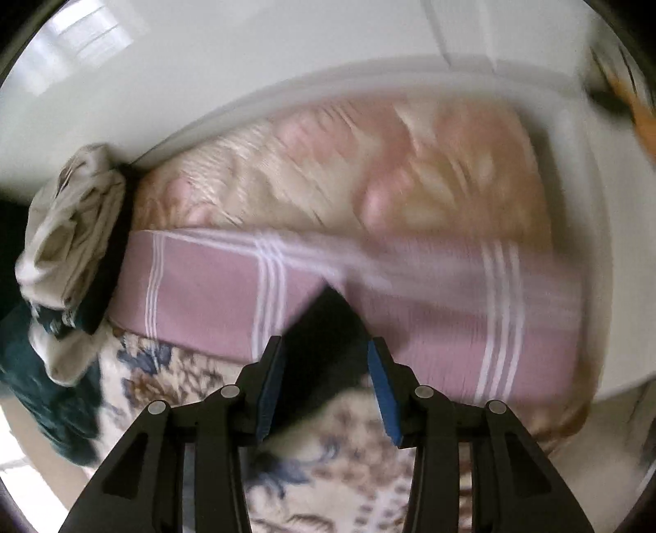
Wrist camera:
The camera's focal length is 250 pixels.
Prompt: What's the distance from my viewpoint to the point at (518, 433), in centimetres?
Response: 5.0 cm

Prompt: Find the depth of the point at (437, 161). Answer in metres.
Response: 0.152 m

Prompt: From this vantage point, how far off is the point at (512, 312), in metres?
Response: 0.119 m

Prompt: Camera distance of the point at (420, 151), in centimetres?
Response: 15.6 cm

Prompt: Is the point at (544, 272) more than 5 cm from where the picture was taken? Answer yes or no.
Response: Yes

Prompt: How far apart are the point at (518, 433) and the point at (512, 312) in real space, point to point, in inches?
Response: 3.5 in

